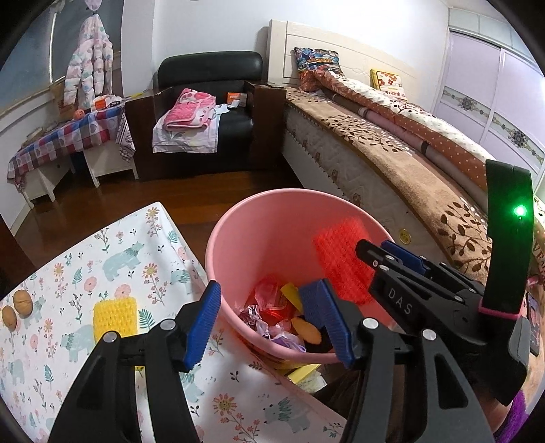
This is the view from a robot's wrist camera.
measured depth of the pink bin at pixel <238, 235> - 26.1 centimeters
the bed at pixel <392, 153> z-depth - 53.0 centimeters
the yellow knitted square at pixel <116, 317> z distance from camera - 15.8 centimeters
